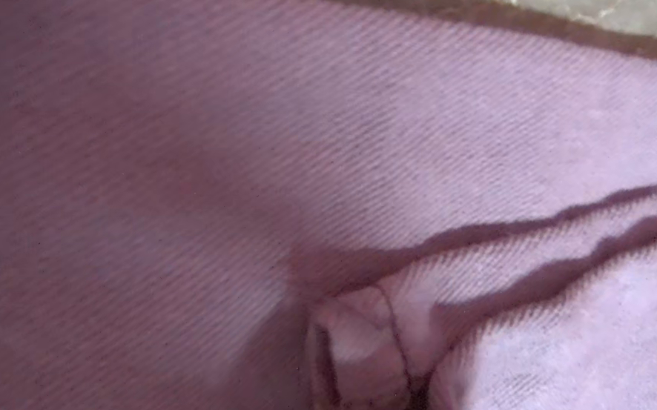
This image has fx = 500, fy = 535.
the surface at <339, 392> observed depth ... 0.09 m
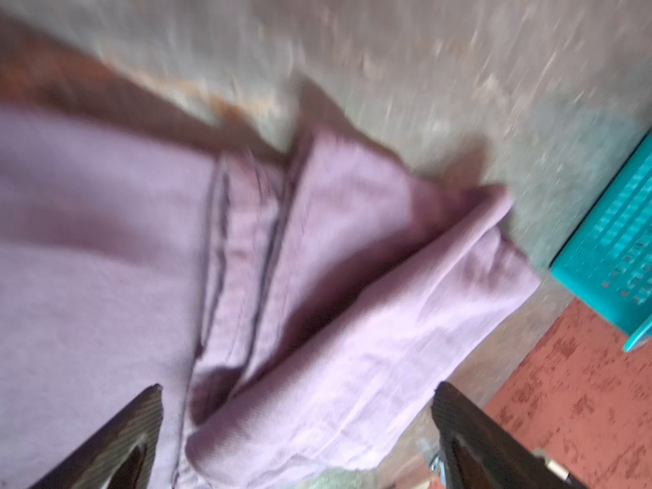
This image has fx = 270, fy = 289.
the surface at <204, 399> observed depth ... 0.15 m
